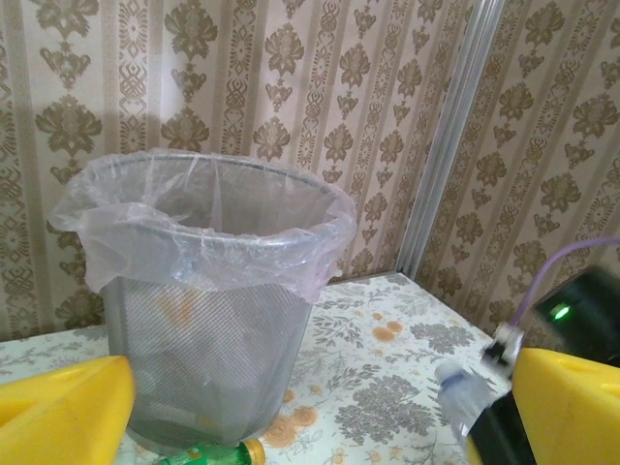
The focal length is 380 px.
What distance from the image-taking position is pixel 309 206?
1.518ft

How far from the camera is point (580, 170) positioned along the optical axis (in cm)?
64.9

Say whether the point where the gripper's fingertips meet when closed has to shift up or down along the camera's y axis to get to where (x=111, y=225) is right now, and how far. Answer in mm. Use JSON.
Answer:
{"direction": "up", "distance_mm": 40}

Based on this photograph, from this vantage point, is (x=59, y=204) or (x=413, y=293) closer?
(x=59, y=204)

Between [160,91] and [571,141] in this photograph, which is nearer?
[160,91]

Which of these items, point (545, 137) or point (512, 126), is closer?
point (545, 137)

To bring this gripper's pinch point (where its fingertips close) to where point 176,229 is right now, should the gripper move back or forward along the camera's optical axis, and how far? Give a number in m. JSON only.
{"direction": "forward", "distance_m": 0.179}

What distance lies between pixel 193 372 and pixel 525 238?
2.179ft

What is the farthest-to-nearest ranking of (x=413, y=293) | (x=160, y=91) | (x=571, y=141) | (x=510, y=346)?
(x=413, y=293) > (x=571, y=141) > (x=160, y=91) > (x=510, y=346)

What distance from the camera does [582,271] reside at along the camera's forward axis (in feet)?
1.08

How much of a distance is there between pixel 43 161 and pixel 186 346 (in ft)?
1.03

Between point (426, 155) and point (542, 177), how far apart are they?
0.804ft

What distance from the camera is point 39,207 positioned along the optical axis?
476mm

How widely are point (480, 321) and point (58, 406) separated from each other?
0.88 meters

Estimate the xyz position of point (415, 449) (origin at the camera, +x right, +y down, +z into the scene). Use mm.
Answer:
(128, 273, 470)

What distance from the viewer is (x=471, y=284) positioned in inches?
33.06

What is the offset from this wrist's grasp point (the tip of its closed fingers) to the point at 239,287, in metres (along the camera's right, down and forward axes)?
(-0.061, 0.009, 0.208)

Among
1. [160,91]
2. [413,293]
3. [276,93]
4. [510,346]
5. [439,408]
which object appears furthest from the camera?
[413,293]

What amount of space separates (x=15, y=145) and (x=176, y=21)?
24.4cm

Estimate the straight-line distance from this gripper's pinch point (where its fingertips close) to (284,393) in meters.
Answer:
0.41

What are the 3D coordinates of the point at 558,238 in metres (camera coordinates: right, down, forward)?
(0.450, 0.010, 0.686)

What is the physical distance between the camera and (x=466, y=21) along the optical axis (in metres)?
0.75

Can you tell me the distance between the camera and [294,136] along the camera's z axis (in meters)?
0.64

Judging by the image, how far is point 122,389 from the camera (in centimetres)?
9.1

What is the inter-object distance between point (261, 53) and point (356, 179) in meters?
0.31

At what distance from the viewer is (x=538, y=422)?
8.4 centimetres

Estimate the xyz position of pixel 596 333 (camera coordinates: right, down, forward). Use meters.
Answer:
(0.231, 0.082, 0.304)
